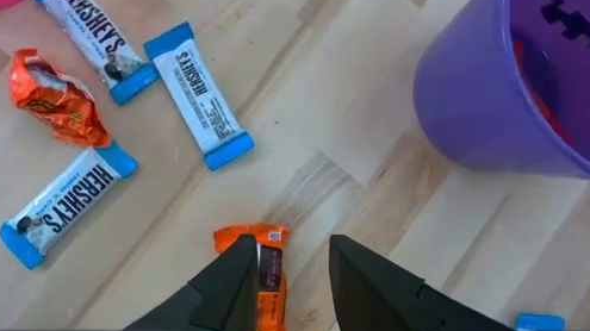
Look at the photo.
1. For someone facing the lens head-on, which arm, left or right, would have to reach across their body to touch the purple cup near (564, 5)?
right
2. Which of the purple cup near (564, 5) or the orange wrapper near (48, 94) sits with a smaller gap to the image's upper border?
the purple cup
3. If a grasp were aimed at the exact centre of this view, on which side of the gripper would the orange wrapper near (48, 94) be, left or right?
left
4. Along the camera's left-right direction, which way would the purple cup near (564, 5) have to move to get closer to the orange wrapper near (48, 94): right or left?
left
